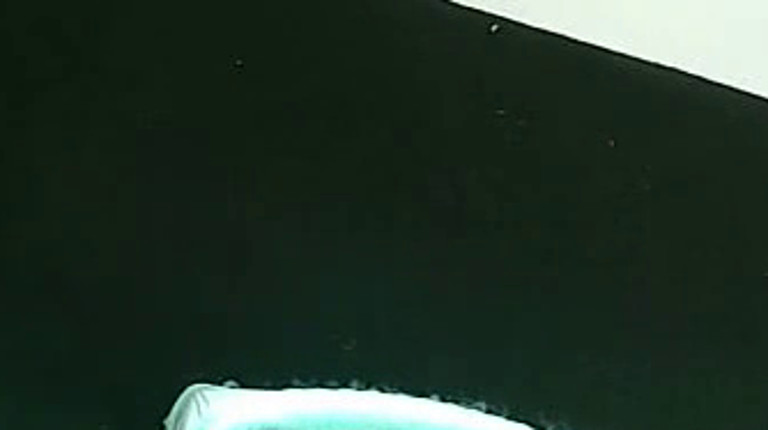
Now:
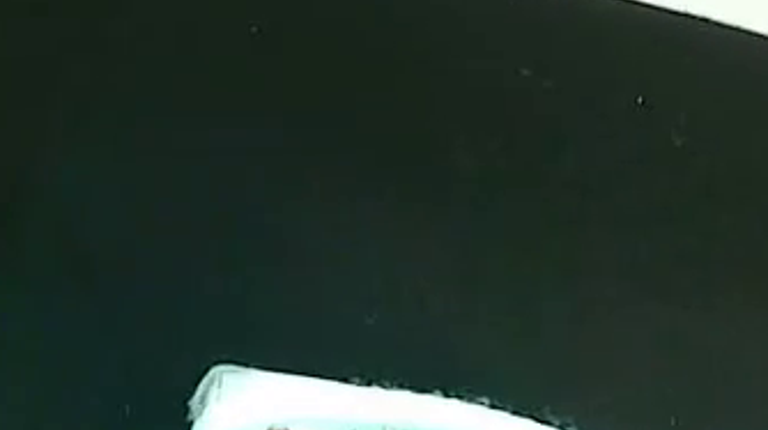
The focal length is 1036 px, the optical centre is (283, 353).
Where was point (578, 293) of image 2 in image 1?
[550, 328]
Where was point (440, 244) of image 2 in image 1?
[416, 276]
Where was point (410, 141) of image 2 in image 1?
[388, 175]
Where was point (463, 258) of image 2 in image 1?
[438, 290]
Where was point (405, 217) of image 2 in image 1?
[382, 248]
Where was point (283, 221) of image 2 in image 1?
[262, 249]
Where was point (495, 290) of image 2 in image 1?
[469, 323]
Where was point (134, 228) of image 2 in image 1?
[113, 250]
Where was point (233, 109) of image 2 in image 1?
[215, 137]
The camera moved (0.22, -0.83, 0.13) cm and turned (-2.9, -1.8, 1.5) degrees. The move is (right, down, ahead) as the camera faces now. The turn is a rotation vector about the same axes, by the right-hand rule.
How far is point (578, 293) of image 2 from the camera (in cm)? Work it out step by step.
Match in image 1: (550, 328)
Lens distortion: small
Without the rotation = (550, 328) rotated by (2.9, 1.8, -1.5) degrees = (584, 267)
Shift in y = 267 − 293 = -26 px
Pixels from centre = 267 − 353 = -86 px
Depth = (focal length × move down − pixels from centre × move ahead) ÷ shift = (1036 × (-0.83) − (-86) × 0.13) ÷ (-26) = (-859.88 − (-11.18)) ÷ (-26) = -848.7 ÷ (-26) = 32.6 cm
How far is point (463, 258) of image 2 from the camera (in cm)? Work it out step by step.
Match in image 1: (438, 290)
Lens distortion: small
Without the rotation = (438, 290) rotated by (2.9, 1.8, -1.5) degrees = (470, 232)
Shift in y = 232 − 258 = -26 px
Pixels from centre = 232 − 353 = -121 px
Depth = (focal length × move down − pixels from centre × move ahead) ÷ shift = (1036 × (-0.83) − (-121) × 0.13) ÷ (-26) = (-859.88 − (-15.73)) ÷ (-26) = -844.15 ÷ (-26) = 32.5 cm
